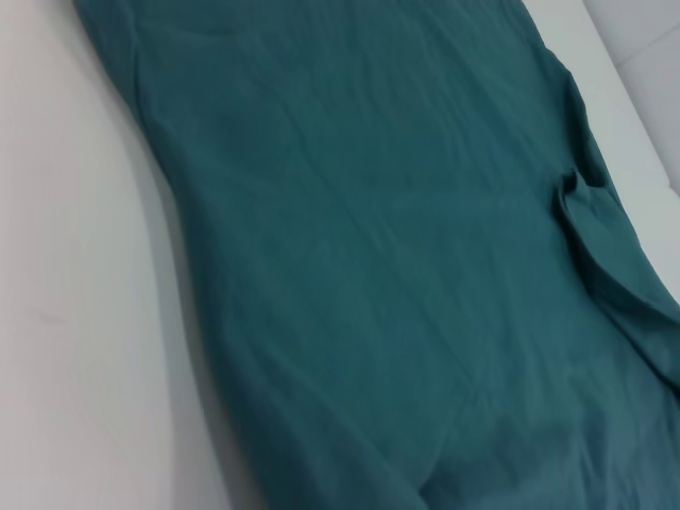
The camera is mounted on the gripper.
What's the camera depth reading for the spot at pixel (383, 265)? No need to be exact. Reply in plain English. The spot at pixel (383, 265) lies at roughly 0.30 m from the camera.
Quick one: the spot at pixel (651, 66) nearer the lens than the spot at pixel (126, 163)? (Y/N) N
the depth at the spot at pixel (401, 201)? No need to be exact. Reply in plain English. The spot at pixel (401, 201) is at a depth of 0.33 m.
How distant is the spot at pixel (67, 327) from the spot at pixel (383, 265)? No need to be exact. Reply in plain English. The actual distance between the spot at pixel (383, 265) and the spot at pixel (67, 327) is close to 0.15 m.
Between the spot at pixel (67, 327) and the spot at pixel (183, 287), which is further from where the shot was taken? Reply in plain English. When the spot at pixel (183, 287) and the spot at pixel (67, 327) are compared by camera distance, the farther is the spot at pixel (183, 287).
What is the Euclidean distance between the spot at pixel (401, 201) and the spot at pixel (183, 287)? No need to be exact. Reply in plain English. A straight line from the spot at pixel (401, 201) to the spot at pixel (183, 287) would be 0.15 m long.
